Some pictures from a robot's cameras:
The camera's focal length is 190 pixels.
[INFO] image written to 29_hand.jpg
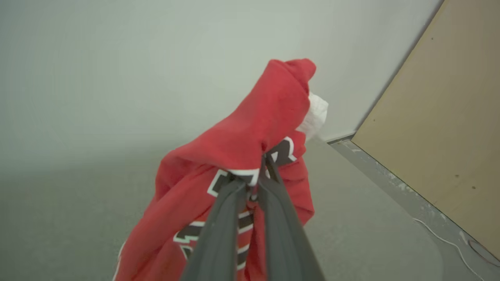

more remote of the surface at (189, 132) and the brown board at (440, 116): The brown board at (440, 116).
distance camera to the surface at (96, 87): 15 in.
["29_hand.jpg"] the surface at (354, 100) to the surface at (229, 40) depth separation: 23 in.
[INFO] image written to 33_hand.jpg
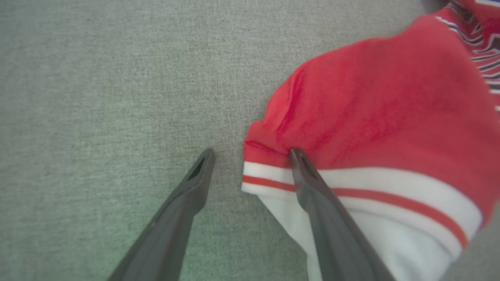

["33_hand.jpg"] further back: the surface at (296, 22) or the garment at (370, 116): The surface at (296, 22).
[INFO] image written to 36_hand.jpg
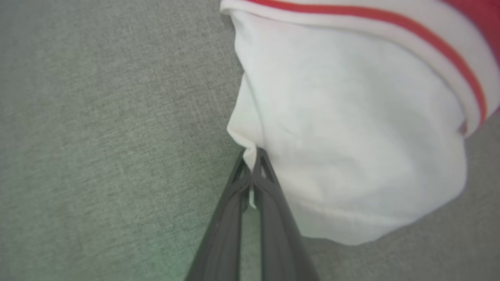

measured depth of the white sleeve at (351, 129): 4 in.
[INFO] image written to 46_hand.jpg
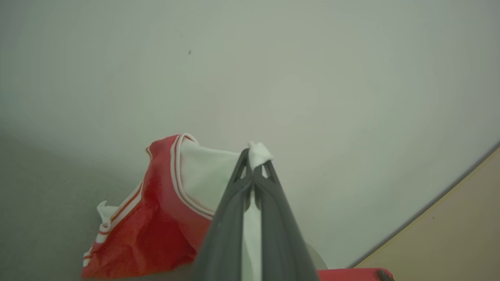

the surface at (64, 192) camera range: 10 in.
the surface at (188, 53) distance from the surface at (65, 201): 14 in.
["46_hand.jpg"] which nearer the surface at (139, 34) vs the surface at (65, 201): The surface at (65, 201).
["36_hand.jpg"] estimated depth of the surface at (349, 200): 4 in.
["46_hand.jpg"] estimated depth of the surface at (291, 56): 17 in.
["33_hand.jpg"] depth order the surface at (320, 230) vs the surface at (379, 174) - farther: The surface at (379, 174).
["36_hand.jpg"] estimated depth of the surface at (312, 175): 4 in.
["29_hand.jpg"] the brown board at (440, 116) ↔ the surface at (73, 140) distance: 59 in.
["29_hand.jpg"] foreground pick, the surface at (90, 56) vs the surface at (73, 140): The surface at (90, 56).
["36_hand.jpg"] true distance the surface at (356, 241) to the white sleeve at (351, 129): 2 in.
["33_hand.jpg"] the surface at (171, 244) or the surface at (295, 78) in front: The surface at (171, 244).
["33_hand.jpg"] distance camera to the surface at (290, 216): 4 in.
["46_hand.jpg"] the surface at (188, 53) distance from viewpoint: 16 in.
